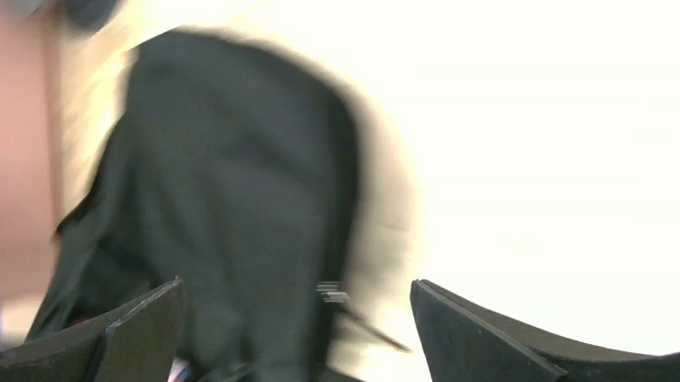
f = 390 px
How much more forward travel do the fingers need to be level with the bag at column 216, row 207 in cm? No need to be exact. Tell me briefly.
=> Approx. 13 cm.
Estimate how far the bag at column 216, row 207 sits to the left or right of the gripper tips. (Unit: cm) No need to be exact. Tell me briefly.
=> My estimate is 6 cm left.
